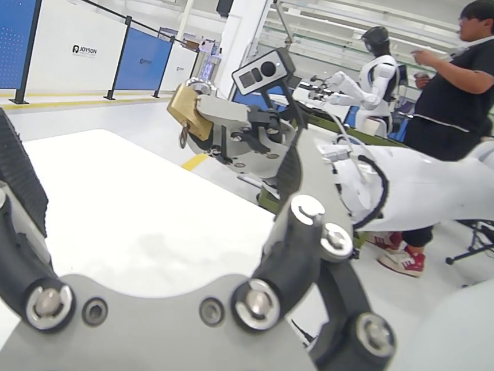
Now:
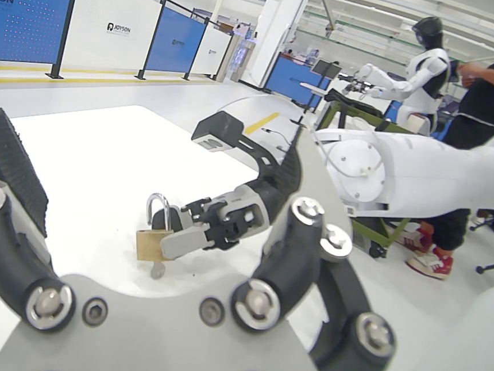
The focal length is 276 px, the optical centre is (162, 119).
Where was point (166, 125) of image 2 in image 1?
[132, 147]
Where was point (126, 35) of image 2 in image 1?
[92, 57]
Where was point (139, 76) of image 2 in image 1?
[108, 97]
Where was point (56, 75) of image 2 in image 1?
[21, 100]
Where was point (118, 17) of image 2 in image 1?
[84, 39]
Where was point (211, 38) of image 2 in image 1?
[178, 55]
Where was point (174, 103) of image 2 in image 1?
[145, 121]
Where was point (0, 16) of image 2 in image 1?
out of view
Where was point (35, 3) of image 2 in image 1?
out of view
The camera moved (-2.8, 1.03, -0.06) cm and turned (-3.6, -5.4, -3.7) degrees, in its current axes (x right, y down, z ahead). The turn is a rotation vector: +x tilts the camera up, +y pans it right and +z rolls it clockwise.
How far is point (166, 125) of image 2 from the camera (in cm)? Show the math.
Match in image 1: (132, 147)
Lens distortion: small
Corrected for the turn = (132, 147) rotated by (3.6, 5.4, 3.7) degrees = (157, 128)
Parallax in x = 157 − 166 = -9 px, too small to triangulate
Depth by eye ≈ 79.6 cm
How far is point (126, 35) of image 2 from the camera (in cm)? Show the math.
Match in image 1: (92, 57)
Lens distortion: small
Corrected for the turn = (92, 57) rotated by (3.6, 5.4, 3.7) degrees = (123, 36)
Parallax in x = 123 − 126 = -3 px, too small to triangulate
Depth by eye ≈ 330.4 cm
